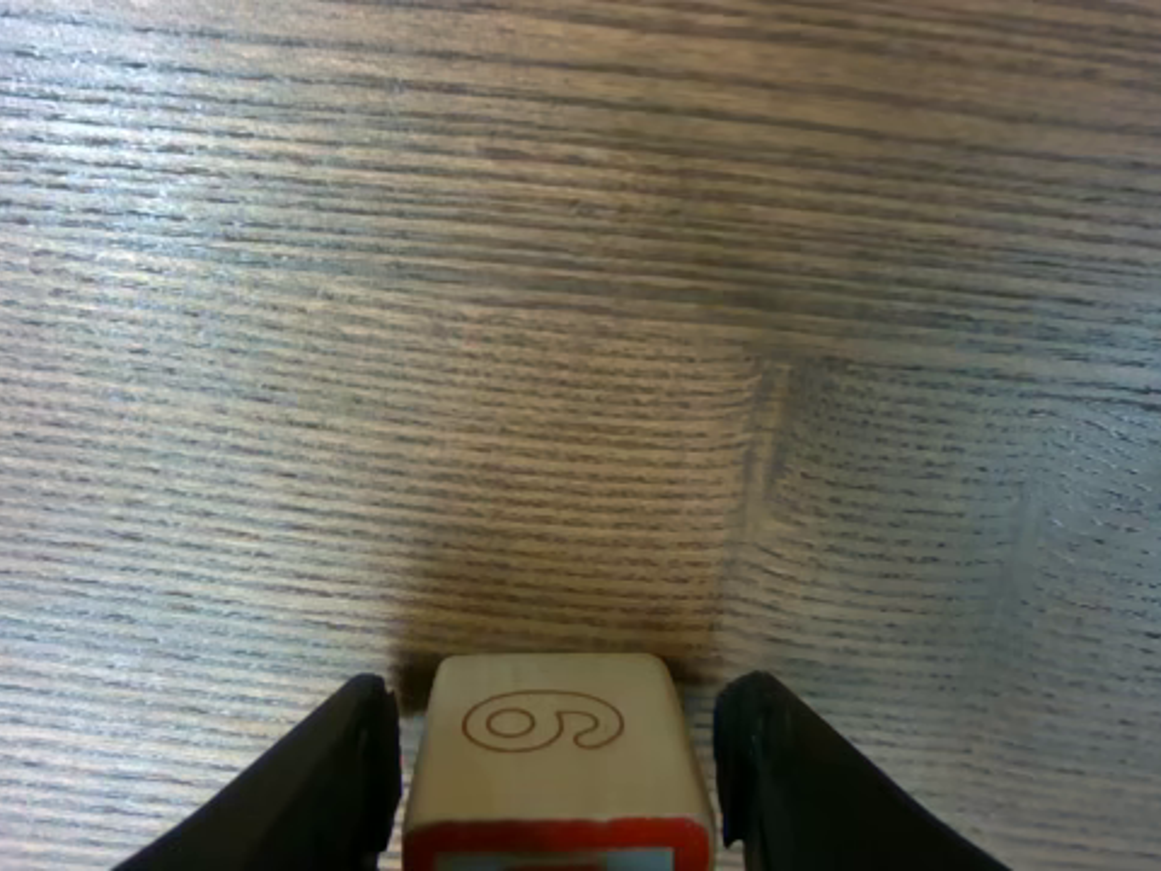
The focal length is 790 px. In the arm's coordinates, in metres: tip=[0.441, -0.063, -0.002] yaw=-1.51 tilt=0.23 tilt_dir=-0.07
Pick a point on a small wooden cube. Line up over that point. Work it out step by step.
Small wooden cube: pixel (555, 777)
Spot straight below the gripper: (562, 715)
Error right in the picture: about -0.001 m
Error up in the picture: about 0.002 m
Picture right, in the arm's axes = (cos(yaw), sin(yaw)) = (cos(-1.51), sin(-1.51)) = (0.061, -0.998)
Picture up, in the arm's axes = (-sin(yaw), cos(yaw)) = (0.998, 0.061)
Move = error right * picture right + error up * picture up = -0.001 * (0.061, -0.998) + 0.002 * (0.998, 0.061) = (0.002, 0.001) m
New position = tip + move = (0.441, -0.063) + (0.002, 0.001) = (0.443, -0.062) m
Length of the move = sqrt(0.002^2 + 0.001^2) = 0.002 m
Lined up before moving (within 0.02 m)? 0.002 < 0.02, so yes
